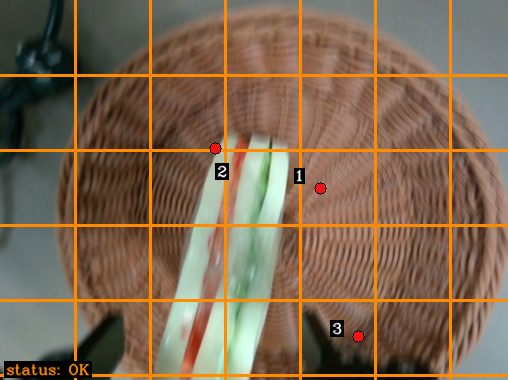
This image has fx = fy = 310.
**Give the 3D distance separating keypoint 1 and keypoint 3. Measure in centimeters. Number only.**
12.6

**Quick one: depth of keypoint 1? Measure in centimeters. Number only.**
22.3

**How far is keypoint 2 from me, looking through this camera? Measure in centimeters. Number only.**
23.0

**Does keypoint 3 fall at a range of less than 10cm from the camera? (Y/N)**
N

